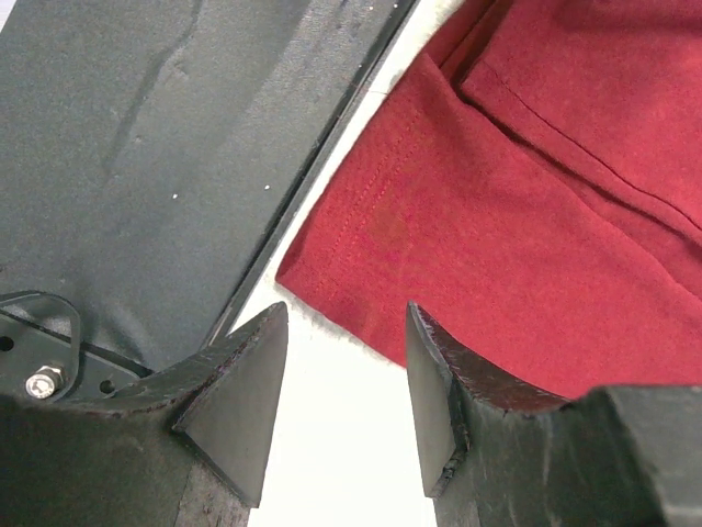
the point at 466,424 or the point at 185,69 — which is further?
the point at 185,69

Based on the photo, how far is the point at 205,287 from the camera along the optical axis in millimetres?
182

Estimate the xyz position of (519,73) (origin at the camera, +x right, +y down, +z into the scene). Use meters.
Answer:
(0.071, -0.083, 0.189)

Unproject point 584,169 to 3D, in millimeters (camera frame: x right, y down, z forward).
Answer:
(106, -43, 202)

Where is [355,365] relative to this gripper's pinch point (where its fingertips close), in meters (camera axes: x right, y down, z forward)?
(0.004, 0.030, 0.051)

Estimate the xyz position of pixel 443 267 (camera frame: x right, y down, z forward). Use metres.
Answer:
(0.039, 0.003, 0.199)

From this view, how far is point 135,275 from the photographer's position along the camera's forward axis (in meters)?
0.175

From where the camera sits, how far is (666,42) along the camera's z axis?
200 millimetres

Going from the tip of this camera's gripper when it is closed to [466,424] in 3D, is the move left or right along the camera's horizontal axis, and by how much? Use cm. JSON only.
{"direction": "right", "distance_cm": 2.2}

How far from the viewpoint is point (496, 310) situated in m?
0.208

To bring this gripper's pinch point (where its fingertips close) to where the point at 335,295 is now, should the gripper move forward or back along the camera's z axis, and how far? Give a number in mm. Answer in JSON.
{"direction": "forward", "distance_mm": 43}

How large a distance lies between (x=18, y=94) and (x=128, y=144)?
4.0cm

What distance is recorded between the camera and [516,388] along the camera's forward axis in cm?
7.7

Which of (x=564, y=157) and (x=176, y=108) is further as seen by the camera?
(x=564, y=157)

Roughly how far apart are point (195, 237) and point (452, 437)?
14.0cm

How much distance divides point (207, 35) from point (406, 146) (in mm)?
90

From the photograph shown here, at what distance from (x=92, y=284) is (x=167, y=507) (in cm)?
13.6

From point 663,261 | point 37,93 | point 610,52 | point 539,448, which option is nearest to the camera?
point 539,448

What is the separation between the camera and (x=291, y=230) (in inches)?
7.29

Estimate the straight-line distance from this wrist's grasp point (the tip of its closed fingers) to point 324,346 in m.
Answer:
0.052

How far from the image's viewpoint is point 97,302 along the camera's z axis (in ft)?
0.572

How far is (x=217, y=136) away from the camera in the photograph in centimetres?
17.2

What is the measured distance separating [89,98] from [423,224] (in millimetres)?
142

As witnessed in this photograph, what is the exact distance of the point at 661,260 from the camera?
0.221 m

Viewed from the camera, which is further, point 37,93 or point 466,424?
point 37,93

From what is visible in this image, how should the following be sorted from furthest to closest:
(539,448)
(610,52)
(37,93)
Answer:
(610,52)
(37,93)
(539,448)

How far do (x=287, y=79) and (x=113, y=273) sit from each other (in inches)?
4.16
